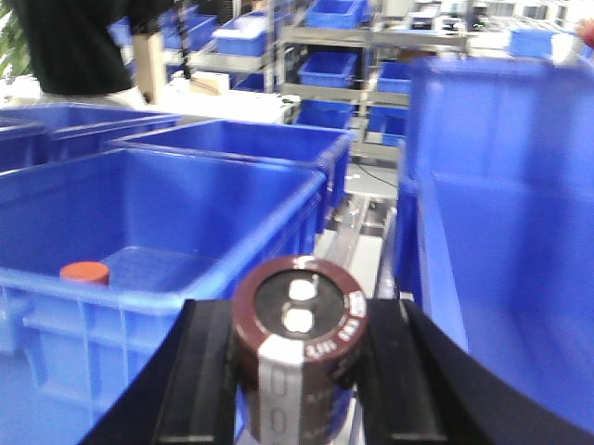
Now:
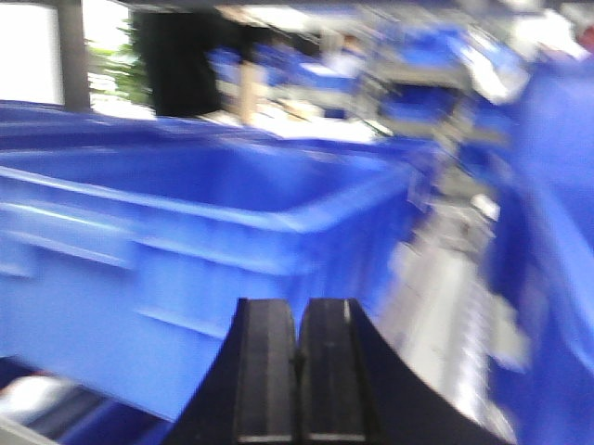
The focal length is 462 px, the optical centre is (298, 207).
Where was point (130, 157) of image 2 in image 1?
[11, 182]
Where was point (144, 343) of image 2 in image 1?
[37, 415]
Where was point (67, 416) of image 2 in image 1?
out of view
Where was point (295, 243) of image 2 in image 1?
hidden
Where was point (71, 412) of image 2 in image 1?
out of view
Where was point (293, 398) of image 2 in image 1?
on the gripper
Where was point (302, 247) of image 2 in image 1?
hidden
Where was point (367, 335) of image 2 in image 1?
on the gripper
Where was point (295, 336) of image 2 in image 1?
on the gripper
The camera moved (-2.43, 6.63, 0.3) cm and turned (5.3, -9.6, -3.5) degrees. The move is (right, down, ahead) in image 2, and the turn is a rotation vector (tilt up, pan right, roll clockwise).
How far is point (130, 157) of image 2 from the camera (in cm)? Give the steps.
Match in image 1: (11, 182)
Lens distortion: small
With the camera's turn undone = (11, 182) rotated by (-5.3, 9.6, 3.5) degrees = (110, 211)
Parallax in y = 211 - 157 = 54 px
Pixels from centre = 211 - 207 = 4 px
Depth = (focal length · move down - pixels from centre · move ahead) / parallax = (462 · 6.63 - 4 · 0.3) / 54 = (3063.06 - 1.2) / 54 = 3061.86 / 54 = 56.7 cm
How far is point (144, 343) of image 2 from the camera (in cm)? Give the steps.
Match in image 1: (37, 415)
Lens distortion: small
With the camera's turn undone = (37, 415) rotated by (-5.3, 9.6, 3.5) degrees = (110, 436)
Parallax in y = 436 - 343 = 93 px
Pixels from centre = 436 - 207 = 229 px
Depth = (focal length · move down - pixels from centre · move ahead) / parallax = (462 · 6.63 - 229 · 0.3) / 93 = (3063.06 - 68.7) / 93 = 2994.36 / 93 = 32.2 cm
